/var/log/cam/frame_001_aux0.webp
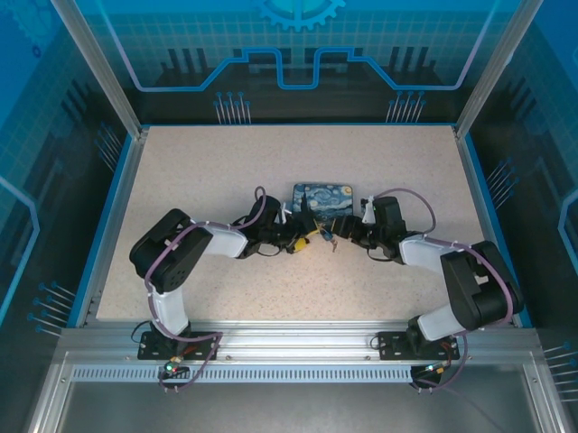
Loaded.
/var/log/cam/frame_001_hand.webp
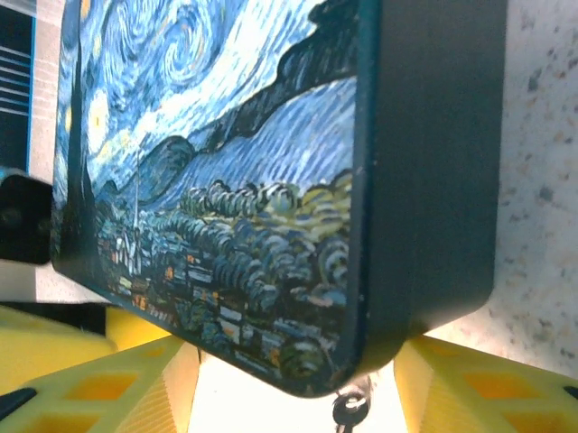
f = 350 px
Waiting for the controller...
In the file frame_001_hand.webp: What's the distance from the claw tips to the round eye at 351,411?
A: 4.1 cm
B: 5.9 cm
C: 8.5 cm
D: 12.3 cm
B
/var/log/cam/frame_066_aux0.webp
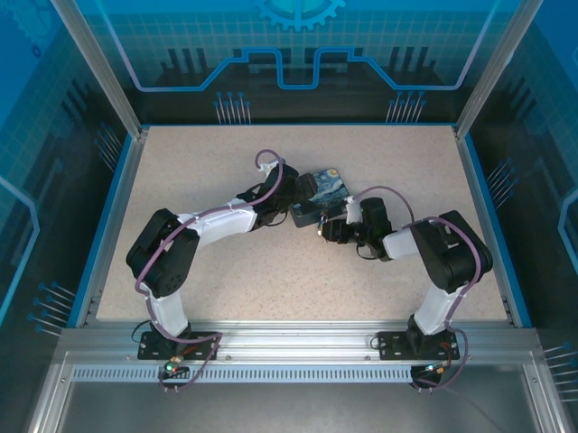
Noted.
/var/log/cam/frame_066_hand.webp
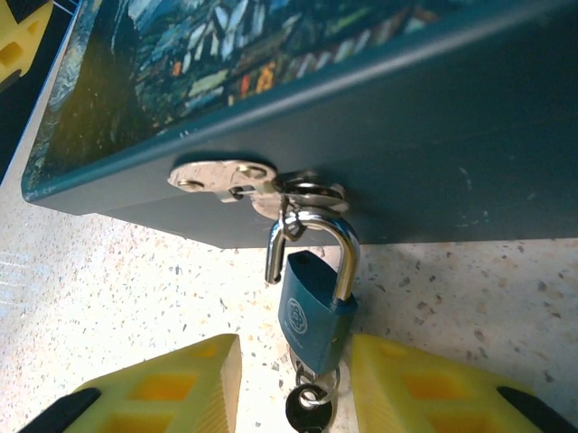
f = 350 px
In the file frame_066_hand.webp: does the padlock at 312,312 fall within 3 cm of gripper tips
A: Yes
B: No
A
